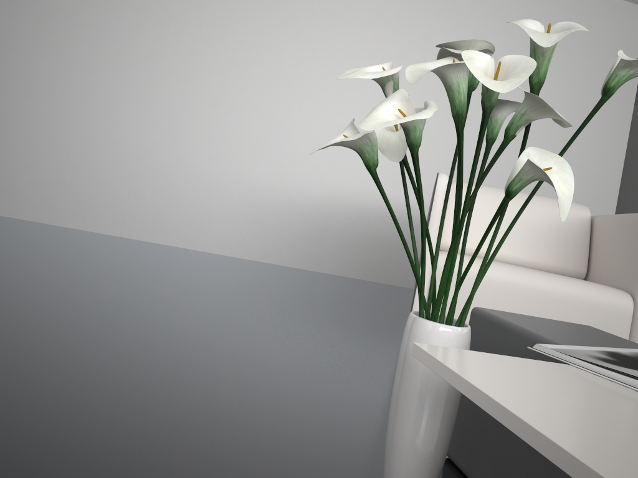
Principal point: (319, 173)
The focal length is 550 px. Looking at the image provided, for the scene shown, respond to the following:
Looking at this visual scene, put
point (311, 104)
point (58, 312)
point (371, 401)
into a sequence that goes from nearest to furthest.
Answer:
1. point (371, 401)
2. point (58, 312)
3. point (311, 104)

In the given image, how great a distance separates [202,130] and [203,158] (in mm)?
184

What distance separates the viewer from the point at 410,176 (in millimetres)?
928

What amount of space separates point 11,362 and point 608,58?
175 inches

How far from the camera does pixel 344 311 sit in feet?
8.24

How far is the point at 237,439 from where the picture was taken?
102 cm

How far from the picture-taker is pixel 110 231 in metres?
3.47

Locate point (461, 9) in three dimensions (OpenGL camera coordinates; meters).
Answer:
(1.04, 1.20, -4.00)

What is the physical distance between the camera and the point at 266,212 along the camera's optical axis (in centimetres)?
368

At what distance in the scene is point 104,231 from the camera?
3.46 metres

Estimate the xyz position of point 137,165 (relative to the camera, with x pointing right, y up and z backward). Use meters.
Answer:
(-1.16, 0.05, -3.51)

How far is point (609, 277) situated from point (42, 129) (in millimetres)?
3169

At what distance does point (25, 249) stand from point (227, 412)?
67.9 inches

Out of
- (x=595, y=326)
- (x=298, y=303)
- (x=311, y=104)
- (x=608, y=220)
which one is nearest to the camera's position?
(x=595, y=326)

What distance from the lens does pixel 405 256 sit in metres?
3.89

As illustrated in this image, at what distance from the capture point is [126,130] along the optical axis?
3.49 m

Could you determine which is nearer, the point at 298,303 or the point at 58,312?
the point at 58,312

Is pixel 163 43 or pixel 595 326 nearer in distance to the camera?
pixel 595 326

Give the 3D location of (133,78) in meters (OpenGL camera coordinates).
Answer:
(-1.19, 0.61, -3.50)

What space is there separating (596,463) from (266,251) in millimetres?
3335

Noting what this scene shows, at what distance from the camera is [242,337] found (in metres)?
1.72

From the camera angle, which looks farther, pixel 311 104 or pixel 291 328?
pixel 311 104

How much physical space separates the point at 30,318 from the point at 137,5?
254cm
